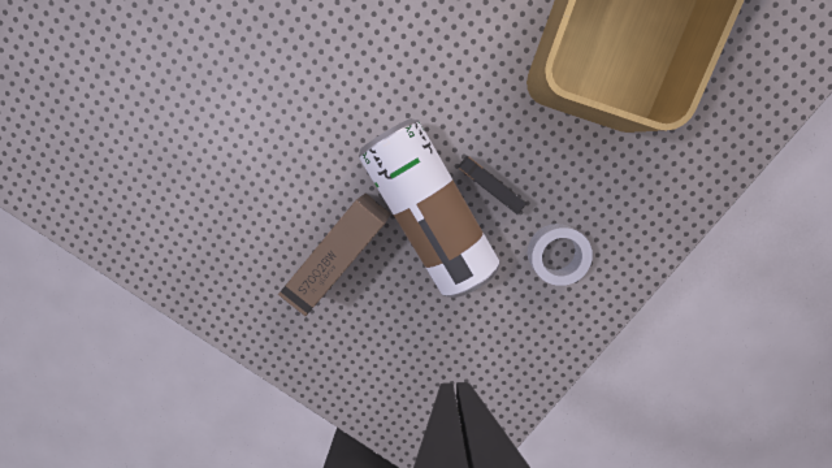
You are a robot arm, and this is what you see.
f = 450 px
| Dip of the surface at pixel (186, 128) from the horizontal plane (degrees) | 0 |
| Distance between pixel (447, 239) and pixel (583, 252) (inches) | 5 |
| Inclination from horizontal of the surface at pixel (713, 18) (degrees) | 90 |
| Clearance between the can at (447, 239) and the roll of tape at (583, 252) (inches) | 1 |
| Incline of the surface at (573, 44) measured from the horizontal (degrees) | 0 |
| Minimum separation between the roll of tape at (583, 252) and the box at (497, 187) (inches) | 1 |
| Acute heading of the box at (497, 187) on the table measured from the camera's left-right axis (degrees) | 38 |
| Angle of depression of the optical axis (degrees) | 78 |
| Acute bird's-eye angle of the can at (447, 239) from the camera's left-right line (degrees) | 59 |
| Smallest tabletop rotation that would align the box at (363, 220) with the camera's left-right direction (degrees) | 50 |
